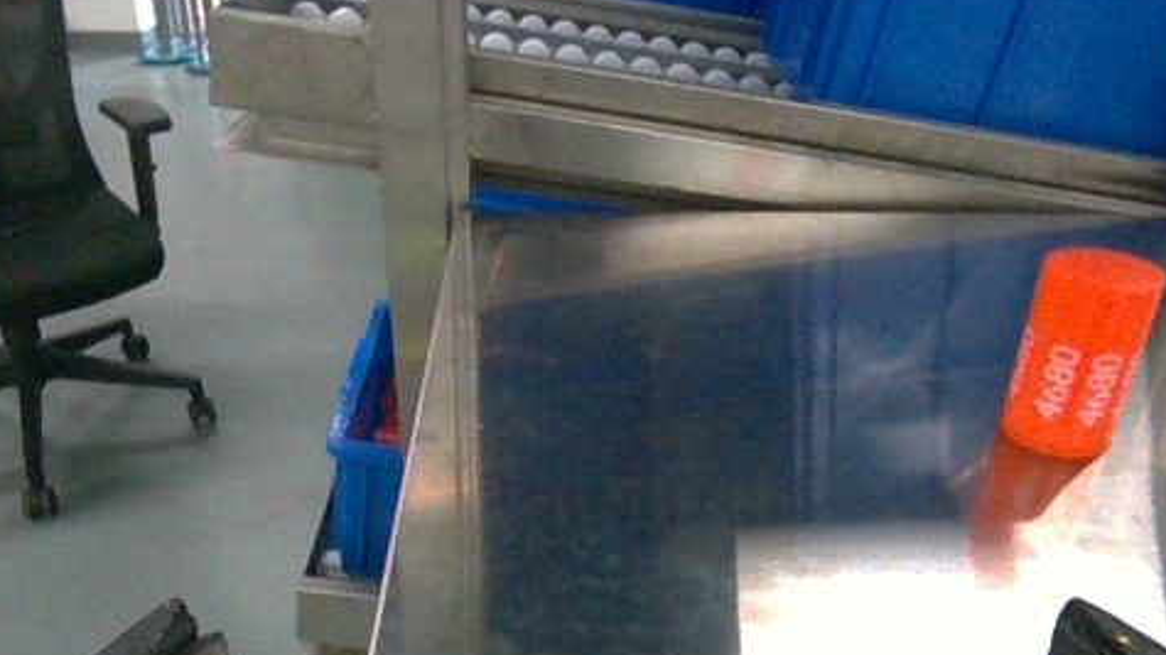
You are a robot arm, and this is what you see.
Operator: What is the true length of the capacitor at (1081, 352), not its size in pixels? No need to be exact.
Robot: Best guess, 4 in.
